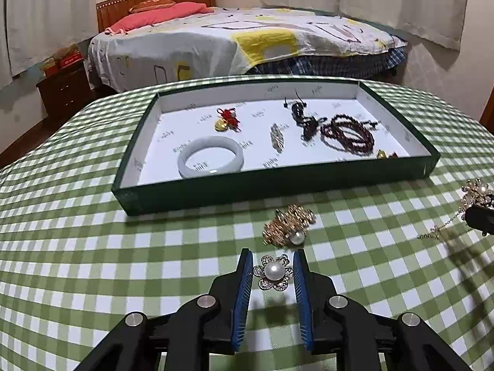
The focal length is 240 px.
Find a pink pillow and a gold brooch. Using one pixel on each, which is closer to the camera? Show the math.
Pink pillow: pixel (184, 9), depth ≈ 147.5 cm
Gold brooch: pixel (289, 225), depth ≈ 17.6 cm
Compare the depths: 17.6 < 147.5
Closer to the camera: gold brooch
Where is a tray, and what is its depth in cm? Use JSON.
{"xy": [148, 185], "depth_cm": 16.6}
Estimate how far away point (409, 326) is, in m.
0.06
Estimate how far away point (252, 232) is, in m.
0.18
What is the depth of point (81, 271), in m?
0.14
